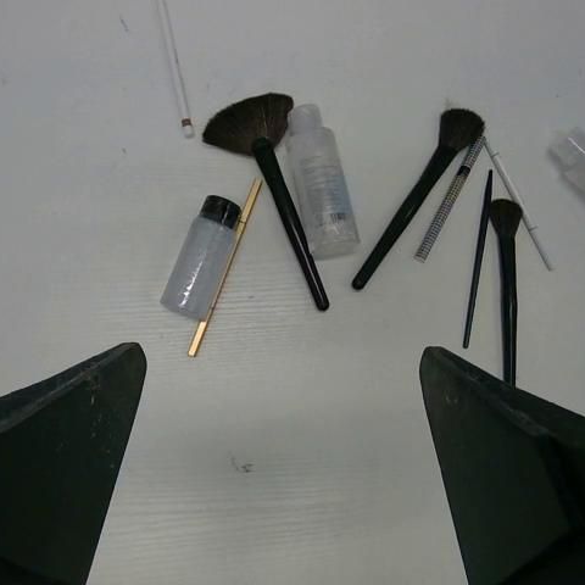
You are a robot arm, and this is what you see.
> Check: the thin white stick at (184, 121) lies to the left of the end effector? Return a boolean.
true
> How far ahead of your fingertips is the thin white stick at (184, 121), counting only the way the gripper faces? Tell me briefly.
Close to 27.9 centimeters.
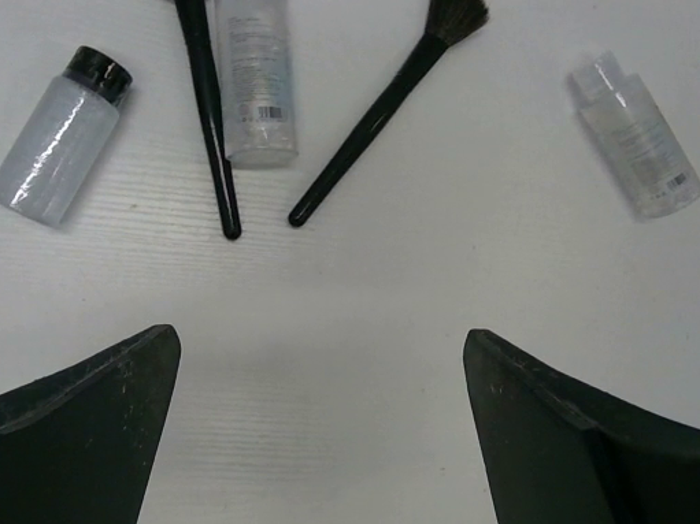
> Check: the smaller vial at (67, 130) lies to the left of the end effector? Return a boolean.
true
> How far ahead of your fingertips is the black cap at (92, 69), counting only the way the gripper faces? Tell me briefly.
Close to 16.4 centimeters.
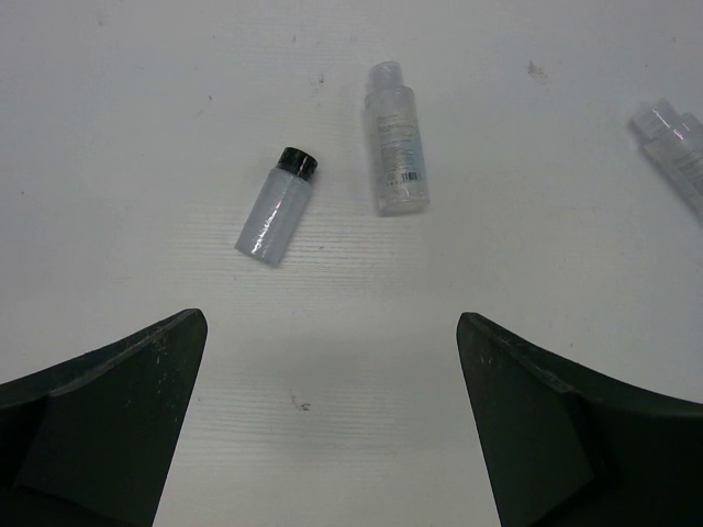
> Check: the black cap at (293, 161) lies to the left of the end effector? Return a boolean.
true
> How far ahead of your fingertips is the black cap at (293, 161), counting only the way the gripper faces? Tell me briefly.
Close to 19.2 centimeters.
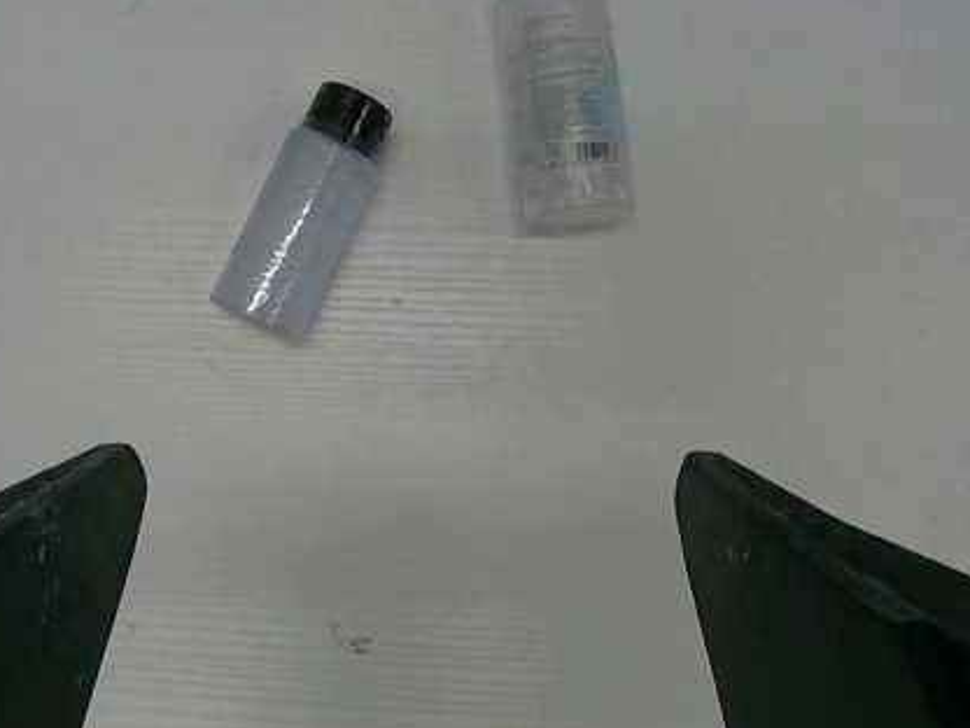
> Check: the black cap at (341, 113) lies to the left of the end effector? Return a boolean.
true
> How far ahead of your fingertips is the black cap at (341, 113), counting only the way the gripper faces? Tell me briefly.
Close to 19.0 centimeters.
